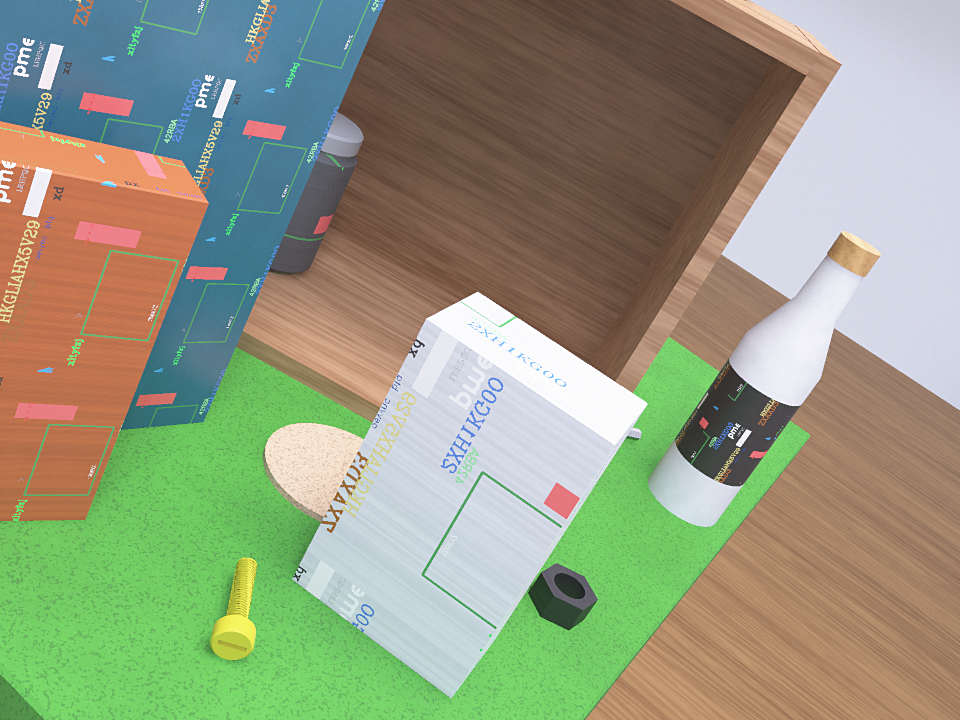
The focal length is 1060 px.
Estimate the camera's range to the nut at (562, 596). Answer in meters. Just the number. 0.599
How far off is the box at (464, 487) from whoever took this picture (meters)? Just the number. 0.481
Tell me the distance from the viewpoint to the bolt at (236, 625). Answer in meters. Just the number. 0.464
How far is the bottle at (758, 391) from me, looking through this camera (meters)? Just the number. 0.734
What's the range from the camera to pixel (775, 296) (meters)? Just the number. 4.921
Can you see whether pixel (955, 536) or pixel (485, 562) is farther from the camera? pixel (955, 536)
What depth would a depth sensor at the camera report for pixel (499, 348) (meters)? Just the number. 0.474
